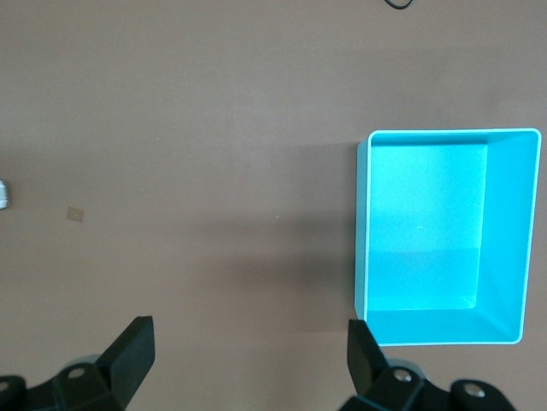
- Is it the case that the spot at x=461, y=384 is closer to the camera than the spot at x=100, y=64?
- Yep
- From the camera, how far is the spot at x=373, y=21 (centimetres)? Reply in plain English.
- Looks like 53.3 cm.
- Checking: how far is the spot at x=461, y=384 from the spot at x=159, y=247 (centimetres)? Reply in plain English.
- I'd say 55.2 cm.
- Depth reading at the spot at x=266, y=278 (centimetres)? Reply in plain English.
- The spot at x=266, y=278 sits about 59.0 cm away.
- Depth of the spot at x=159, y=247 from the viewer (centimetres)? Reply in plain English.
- 58.5 cm or so.
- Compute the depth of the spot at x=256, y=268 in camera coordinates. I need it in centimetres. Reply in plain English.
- The spot at x=256, y=268 sits about 58.8 cm away.
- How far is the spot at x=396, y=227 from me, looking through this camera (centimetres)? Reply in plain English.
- Approximately 57.3 cm.
